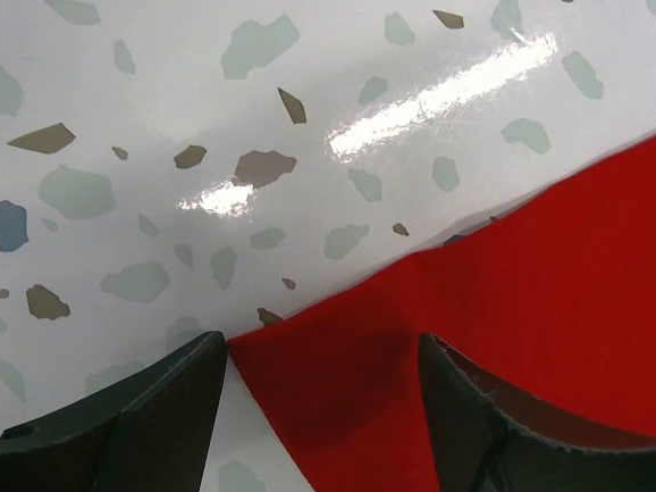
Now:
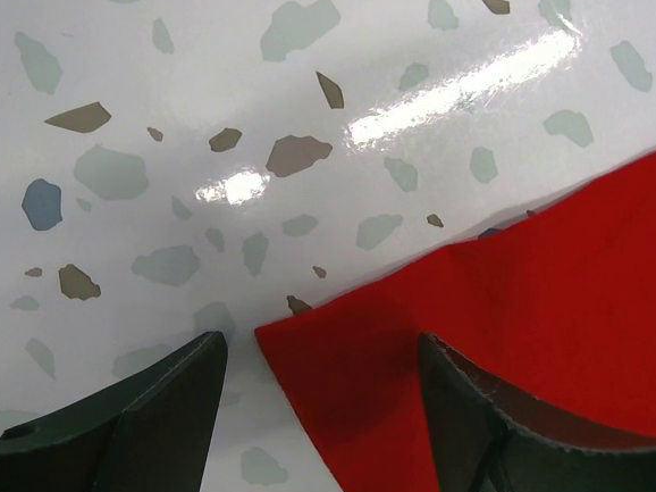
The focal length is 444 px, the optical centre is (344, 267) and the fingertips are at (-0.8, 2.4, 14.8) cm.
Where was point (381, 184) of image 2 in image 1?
[346, 195]
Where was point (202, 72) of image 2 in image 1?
[165, 91]
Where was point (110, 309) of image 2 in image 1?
[80, 328]
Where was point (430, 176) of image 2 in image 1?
[394, 186]
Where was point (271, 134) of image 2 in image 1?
[236, 150]
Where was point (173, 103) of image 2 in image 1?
[136, 122]
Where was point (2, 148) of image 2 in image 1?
out of view
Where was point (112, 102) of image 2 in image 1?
[76, 123]
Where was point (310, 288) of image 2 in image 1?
[280, 299]
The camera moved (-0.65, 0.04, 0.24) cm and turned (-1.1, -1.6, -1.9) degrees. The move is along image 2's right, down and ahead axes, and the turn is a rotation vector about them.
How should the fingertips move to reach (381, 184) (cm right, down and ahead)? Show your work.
Same point in image 1: (346, 195)
Lens distortion: small
With the camera's turn undone = (346, 195) rotated by (1.1, 1.6, 1.9) degrees = (361, 186)
Parallax in x = 361 - 381 = -20 px
Pixels from centre = 361 - 344 = 17 px
Depth = (focal length * move right - pixels from centre * move ahead) / parallax = (444 * (-0.65) - 17 * 0.24) / (-20) = (-288.6 - 4.08) / (-20) = -292.68 / (-20) = 14.6 cm
Right of the camera = (x - centre x) * depth / focal length = (381 - 344) * 14.6 / 444 = 1.2 cm
Down from the camera = (y - centre y) * depth / focal length = (184 - 267) * 14.6 / 444 = -2.7 cm
Offset = (right, down, depth) - fingertips = (1.2, -2.7, 14.6) - (-0.8, 2.4, 14.8) = (2.0, -5.1, -0.2) cm
Is that point where the fingertips would close? no
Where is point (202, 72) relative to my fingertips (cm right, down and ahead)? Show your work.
Same point in image 1: (165, 91)
Lens distortion: small
With the camera's turn undone = (165, 91) rotated by (1.1, 1.6, 1.9) degrees = (184, 77)
Parallax in x = 184 - 202 = -18 px
Pixels from centre = 184 - 344 = -160 px
Depth = (focal length * move right - pixels from centre * move ahead) / parallax = (444 * (-0.65) - (-160) * 0.24) / (-18) = (-288.6 - (-38.4)) / (-18) = -250.2 / (-18) = 13.9 cm
Right of the camera = (x - centre x) * depth / focal length = (202 - 344) * 13.9 / 444 = -4.4 cm
Down from the camera = (y - centre y) * depth / focal length = (72 - 267) * 13.9 / 444 = -6.1 cm
Offset = (right, down, depth) - fingertips = (-4.4, -6.1, 13.9) - (-0.8, 2.4, 14.8) = (-3.6, -8.5, -0.9) cm
Is that point where the fingertips would close? no
